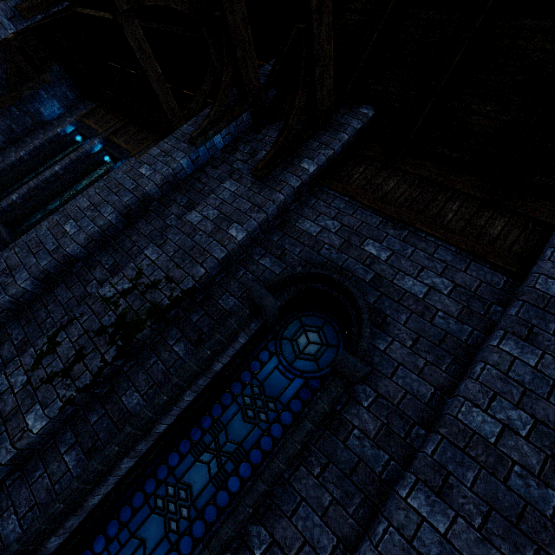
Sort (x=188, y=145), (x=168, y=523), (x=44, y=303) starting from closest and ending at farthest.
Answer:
(x=168, y=523) < (x=44, y=303) < (x=188, y=145)

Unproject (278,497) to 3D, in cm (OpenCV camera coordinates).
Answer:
(1, 192, 243)

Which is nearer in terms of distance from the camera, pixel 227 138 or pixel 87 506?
pixel 87 506

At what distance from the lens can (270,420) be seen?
3146 mm

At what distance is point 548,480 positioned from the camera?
6.46 ft

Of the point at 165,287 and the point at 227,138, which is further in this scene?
the point at 227,138

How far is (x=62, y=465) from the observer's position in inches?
113

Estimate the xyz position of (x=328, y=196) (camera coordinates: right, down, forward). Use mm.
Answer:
(744, -1189, 4070)

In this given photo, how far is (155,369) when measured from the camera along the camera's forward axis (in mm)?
3219

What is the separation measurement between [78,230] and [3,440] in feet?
9.21

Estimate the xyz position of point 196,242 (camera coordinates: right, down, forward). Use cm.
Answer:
(-108, -47, 370)

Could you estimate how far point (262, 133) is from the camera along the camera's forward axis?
5.14m

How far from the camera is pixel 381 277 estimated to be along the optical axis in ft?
10.8

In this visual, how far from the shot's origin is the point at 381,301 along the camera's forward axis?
3.14m

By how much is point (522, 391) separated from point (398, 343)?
0.99 metres

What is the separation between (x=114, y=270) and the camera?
4.12m

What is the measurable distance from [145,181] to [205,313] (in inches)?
104

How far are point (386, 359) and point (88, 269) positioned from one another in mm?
4340

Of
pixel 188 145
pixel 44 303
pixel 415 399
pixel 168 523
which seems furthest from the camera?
pixel 188 145

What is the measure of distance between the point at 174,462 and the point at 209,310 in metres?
1.72

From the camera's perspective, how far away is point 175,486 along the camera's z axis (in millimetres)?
2992

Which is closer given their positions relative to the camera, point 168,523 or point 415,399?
point 415,399

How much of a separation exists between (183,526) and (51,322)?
3.08m
